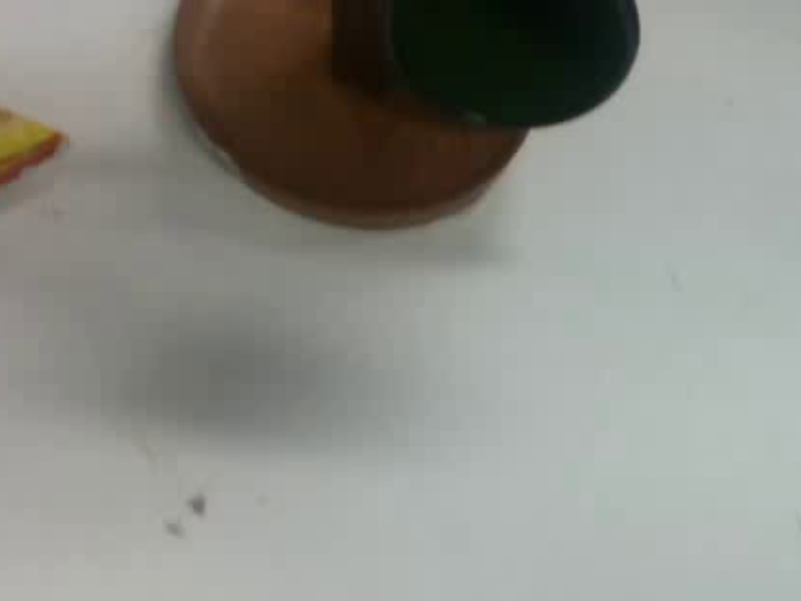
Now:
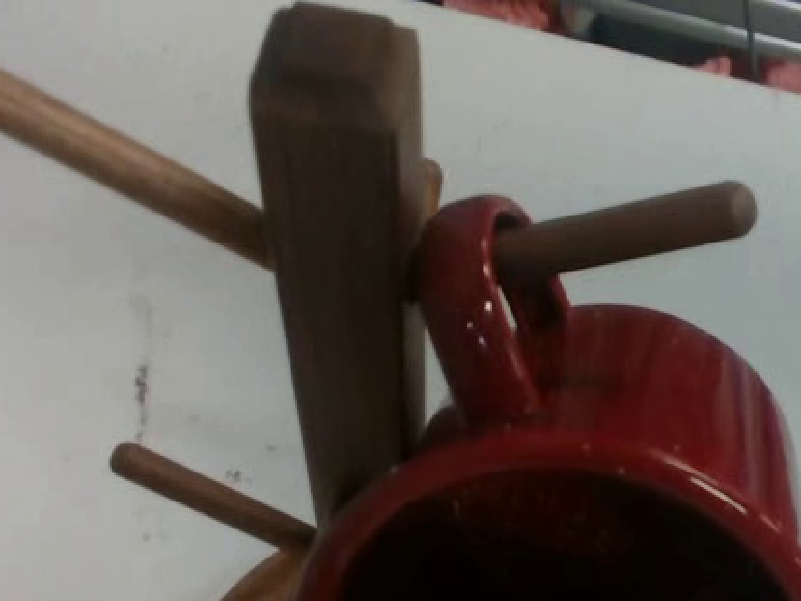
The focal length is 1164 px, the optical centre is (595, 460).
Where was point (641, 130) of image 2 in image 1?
out of view
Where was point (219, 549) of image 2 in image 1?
out of view
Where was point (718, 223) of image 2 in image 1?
out of view
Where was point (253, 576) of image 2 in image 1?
out of view
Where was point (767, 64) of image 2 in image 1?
out of view
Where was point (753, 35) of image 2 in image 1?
out of view
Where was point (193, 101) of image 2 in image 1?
out of view
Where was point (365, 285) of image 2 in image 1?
out of view
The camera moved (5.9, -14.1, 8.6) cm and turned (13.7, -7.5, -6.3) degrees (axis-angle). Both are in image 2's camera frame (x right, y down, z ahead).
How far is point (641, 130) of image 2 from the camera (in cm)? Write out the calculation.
In image 1: out of view, so can't triangulate
Depth by eye ≈ 62.0 cm
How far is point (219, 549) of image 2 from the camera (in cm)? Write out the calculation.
In image 1: out of view, so can't triangulate
Depth by eye ≈ 47.3 cm
